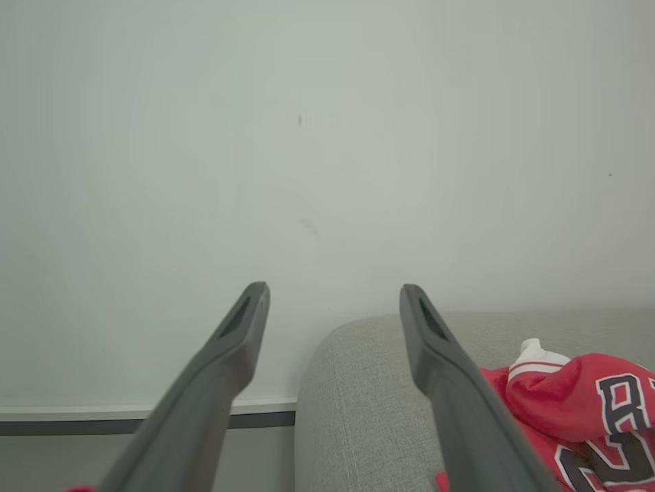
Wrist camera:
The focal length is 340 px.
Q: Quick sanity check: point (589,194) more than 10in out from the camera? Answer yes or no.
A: yes
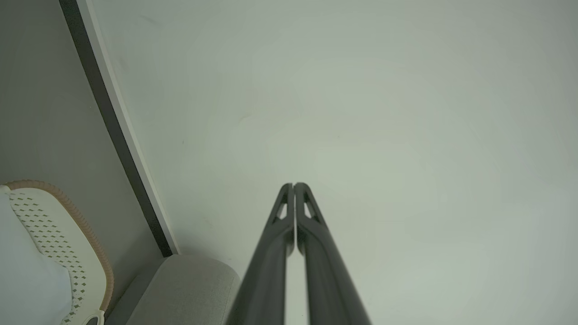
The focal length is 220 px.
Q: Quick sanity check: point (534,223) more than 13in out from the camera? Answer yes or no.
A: yes
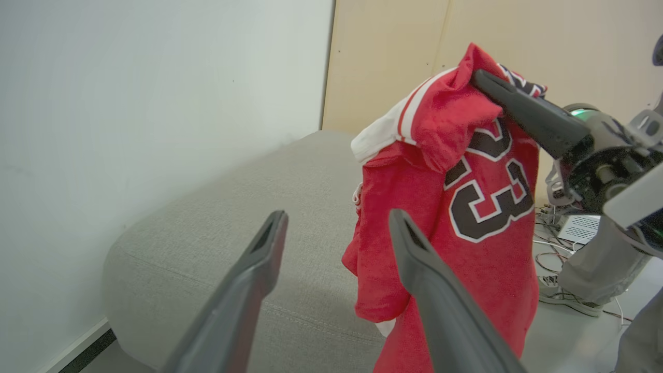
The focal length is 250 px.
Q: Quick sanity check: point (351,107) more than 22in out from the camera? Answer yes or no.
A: yes
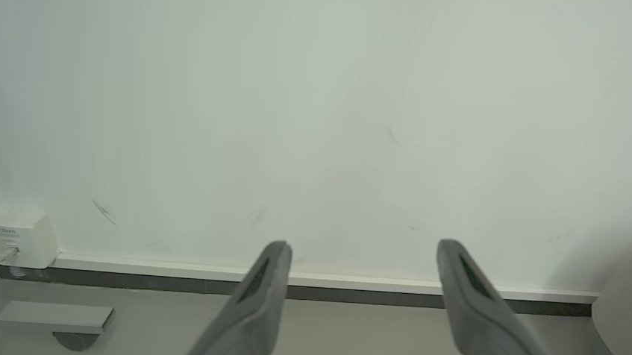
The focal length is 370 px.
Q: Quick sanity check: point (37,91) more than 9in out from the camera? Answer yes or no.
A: yes
